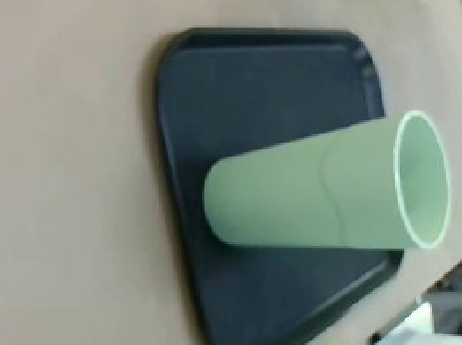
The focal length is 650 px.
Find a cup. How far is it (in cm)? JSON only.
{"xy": [365, 186], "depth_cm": 36.8}
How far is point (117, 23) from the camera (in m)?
0.412
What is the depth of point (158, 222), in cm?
43.2
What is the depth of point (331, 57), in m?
0.620
